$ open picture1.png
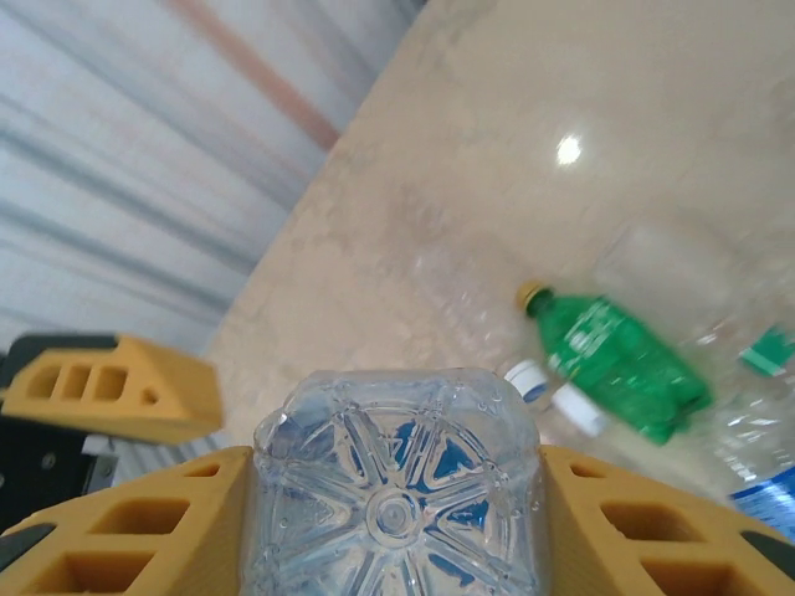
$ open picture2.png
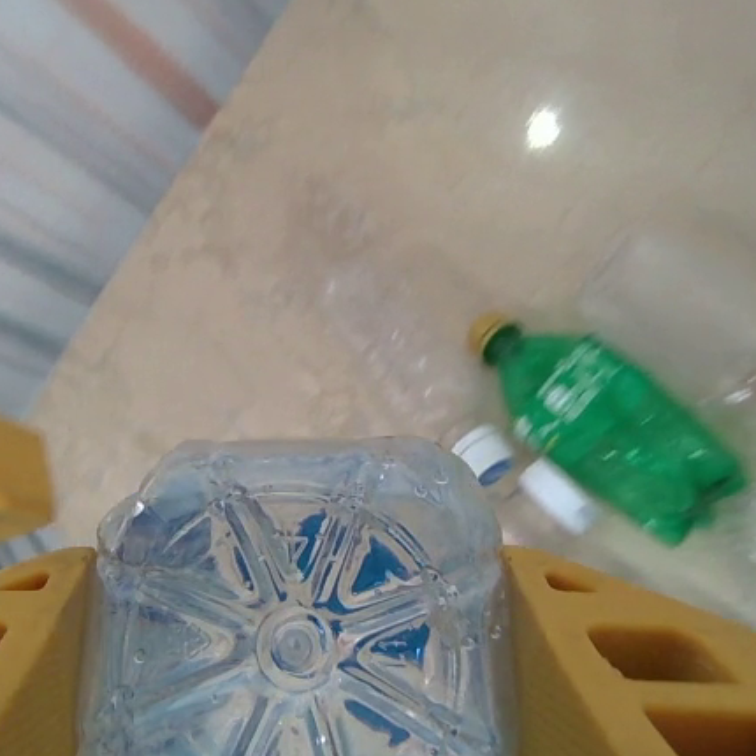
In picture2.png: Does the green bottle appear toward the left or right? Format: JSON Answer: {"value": "right"}
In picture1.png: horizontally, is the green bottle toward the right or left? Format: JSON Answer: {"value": "right"}
